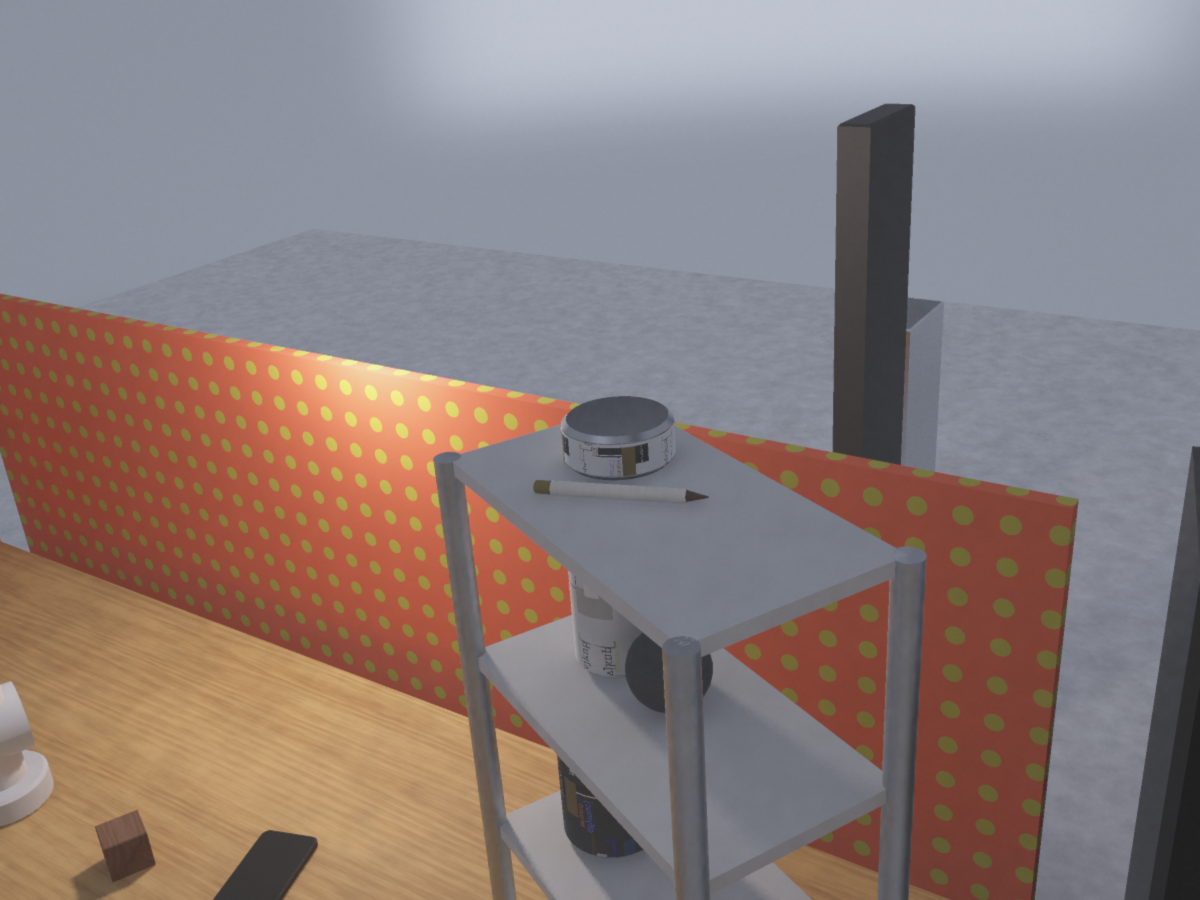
Grasp planning: width of the can? Answer: 8 cm
Which is farther away in this picture, the can or the cube? Answer: the cube
